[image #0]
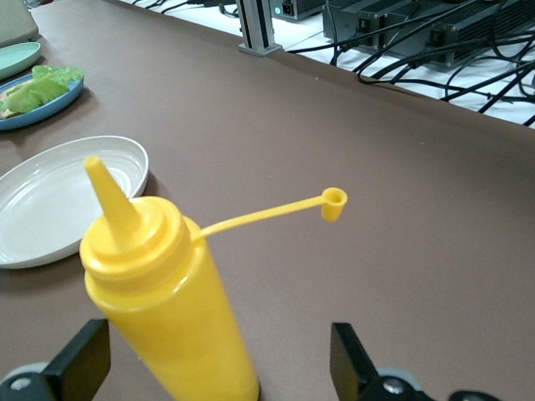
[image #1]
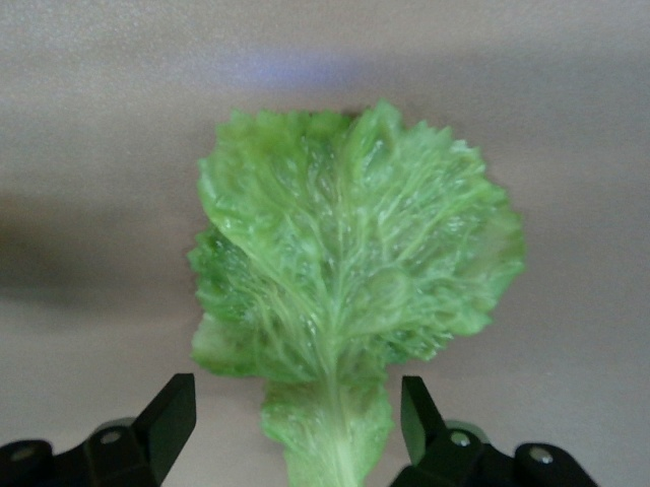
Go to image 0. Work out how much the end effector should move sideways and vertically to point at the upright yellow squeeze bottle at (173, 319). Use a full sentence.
Getting the TCP in line with the upright yellow squeeze bottle at (173, 319) takes 1.6 cm left and 1.8 cm up.

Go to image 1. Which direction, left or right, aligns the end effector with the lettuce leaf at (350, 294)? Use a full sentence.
To center on the lettuce leaf at (350, 294), the arm must translate right.

